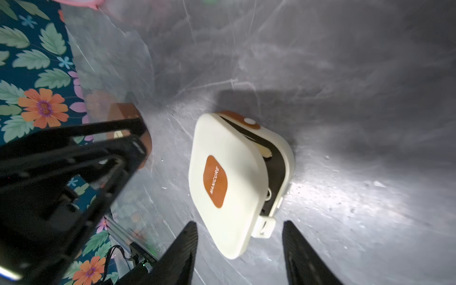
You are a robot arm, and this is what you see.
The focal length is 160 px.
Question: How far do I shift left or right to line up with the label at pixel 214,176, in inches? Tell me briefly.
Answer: Looks like 0.6 inches to the left.

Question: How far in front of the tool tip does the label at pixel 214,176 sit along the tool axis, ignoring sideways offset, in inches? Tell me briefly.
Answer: Something like 2.0 inches.

